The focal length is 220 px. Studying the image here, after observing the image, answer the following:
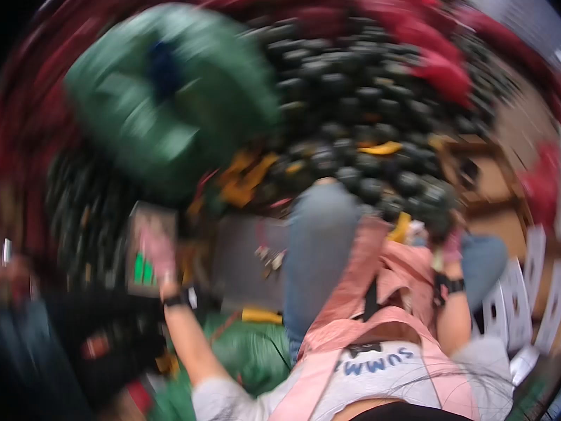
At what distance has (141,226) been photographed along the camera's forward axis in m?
0.40

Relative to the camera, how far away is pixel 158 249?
393 millimetres

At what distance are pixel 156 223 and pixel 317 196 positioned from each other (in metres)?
0.33

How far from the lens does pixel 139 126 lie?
0.45m

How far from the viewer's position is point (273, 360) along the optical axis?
0.53 meters

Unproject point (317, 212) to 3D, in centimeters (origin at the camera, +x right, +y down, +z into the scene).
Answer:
(6.2, 0.3, 35.7)

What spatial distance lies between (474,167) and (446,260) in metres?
0.47

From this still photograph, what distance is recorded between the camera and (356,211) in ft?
1.17

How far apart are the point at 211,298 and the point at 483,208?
3.384 ft

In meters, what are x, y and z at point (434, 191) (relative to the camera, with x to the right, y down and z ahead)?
(0.283, -0.037, 0.322)

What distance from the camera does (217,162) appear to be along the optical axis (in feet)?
2.02

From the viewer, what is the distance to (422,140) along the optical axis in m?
0.65

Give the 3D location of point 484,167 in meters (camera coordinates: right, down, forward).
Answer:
(0.724, -0.159, 0.492)

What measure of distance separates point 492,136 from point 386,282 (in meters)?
0.88

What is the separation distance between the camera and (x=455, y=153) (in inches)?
22.45

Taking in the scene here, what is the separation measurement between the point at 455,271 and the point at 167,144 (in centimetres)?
73.4

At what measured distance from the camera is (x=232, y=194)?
752mm
